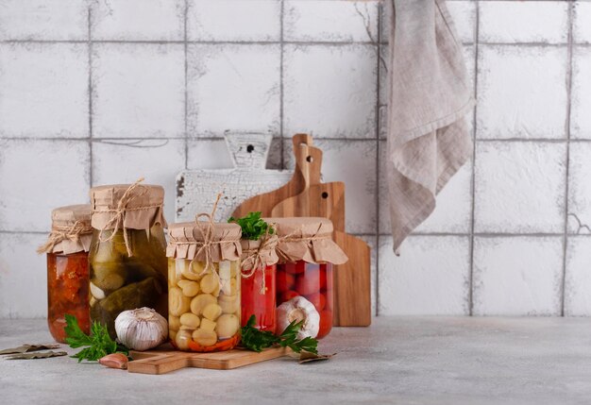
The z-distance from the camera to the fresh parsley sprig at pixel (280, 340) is 1.36 meters.
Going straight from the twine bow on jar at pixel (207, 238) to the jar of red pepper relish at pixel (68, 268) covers 0.20 meters.
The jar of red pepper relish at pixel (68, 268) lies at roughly 1.41 meters from the camera.
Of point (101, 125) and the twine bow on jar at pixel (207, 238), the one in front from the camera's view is the twine bow on jar at pixel (207, 238).
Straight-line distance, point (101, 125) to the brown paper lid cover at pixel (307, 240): 0.37 meters.
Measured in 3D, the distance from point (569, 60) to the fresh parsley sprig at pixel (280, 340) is 0.57 meters.
